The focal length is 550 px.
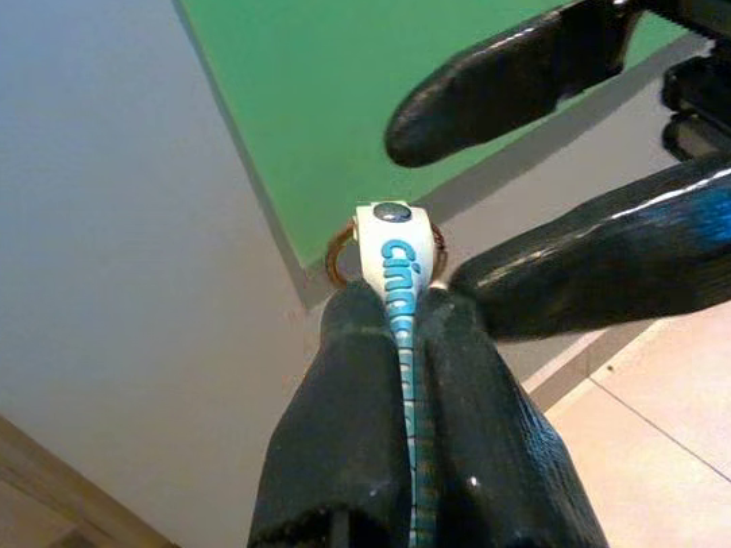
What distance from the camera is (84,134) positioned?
372mm

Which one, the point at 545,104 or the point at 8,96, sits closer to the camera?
the point at 545,104

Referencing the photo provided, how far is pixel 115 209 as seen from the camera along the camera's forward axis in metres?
0.410

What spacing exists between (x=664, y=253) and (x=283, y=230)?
419 mm

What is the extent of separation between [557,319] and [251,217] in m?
0.402

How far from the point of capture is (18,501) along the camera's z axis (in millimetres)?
659

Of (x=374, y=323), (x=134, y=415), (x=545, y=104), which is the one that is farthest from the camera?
(x=134, y=415)

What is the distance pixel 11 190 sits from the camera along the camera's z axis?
0.366 m

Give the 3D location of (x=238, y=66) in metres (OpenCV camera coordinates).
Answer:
(-0.092, -0.149, 0.393)

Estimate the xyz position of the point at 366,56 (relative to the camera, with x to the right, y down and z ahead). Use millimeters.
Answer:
(0, -175, 441)

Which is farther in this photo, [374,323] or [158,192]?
[158,192]

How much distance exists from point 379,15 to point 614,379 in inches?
32.45

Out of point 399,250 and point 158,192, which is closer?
point 399,250

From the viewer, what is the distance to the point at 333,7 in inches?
16.06

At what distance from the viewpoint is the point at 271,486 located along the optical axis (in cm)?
6.2

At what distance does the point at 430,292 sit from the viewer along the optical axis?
0.100m

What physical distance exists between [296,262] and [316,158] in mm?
109

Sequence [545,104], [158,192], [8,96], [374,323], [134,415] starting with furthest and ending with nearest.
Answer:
[134,415], [158,192], [8,96], [545,104], [374,323]

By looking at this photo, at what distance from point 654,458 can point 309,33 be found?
0.852 metres

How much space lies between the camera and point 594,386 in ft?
3.289

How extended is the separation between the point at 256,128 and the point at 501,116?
30.0cm

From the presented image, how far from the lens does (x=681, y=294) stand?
0.319ft

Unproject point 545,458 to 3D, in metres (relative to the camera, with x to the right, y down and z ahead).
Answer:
(0.020, 0.020, 0.062)
